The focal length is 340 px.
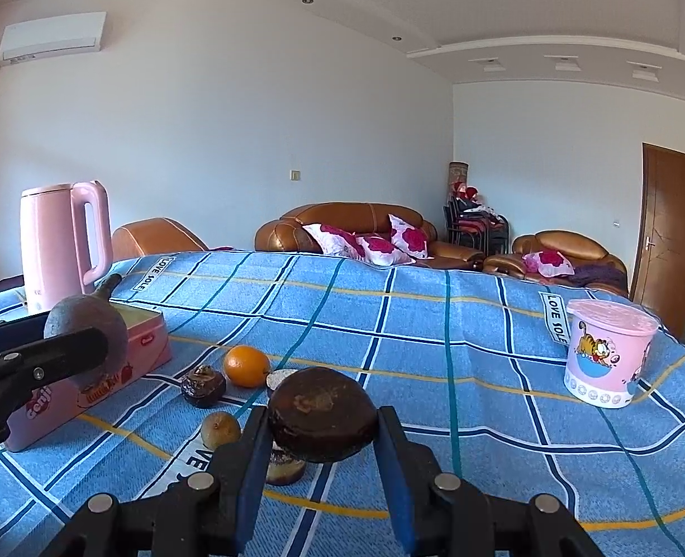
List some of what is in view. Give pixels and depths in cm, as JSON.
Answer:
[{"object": "small yellowish fruit", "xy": [220, 429], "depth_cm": 18.2}, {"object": "dark shrivelled fruit", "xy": [204, 385], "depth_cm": 23.5}, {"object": "dark brown round fruit", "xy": [322, 414], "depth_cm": 10.5}]

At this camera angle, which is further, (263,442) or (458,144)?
(458,144)

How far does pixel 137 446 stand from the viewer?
0.574 feet

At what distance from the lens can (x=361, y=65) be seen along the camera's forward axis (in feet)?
10.358

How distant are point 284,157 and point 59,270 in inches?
102.53

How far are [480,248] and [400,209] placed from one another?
101.7 centimetres

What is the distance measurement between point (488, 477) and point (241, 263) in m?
0.456

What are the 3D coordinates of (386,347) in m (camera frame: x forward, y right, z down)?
(0.348, 0.046, 0.071)

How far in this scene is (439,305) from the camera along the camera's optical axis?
41.6cm

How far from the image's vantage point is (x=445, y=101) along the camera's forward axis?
4.148 meters

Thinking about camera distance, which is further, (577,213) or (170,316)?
(577,213)

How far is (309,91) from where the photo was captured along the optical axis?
2.834 metres

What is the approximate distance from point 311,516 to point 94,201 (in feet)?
1.729

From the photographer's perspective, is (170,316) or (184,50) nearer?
(170,316)

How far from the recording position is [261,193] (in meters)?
2.720

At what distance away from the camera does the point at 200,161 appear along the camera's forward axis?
2331 millimetres

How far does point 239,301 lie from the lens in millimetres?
441

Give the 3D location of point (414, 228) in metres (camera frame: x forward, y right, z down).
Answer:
(3.291, 0.705, -0.497)
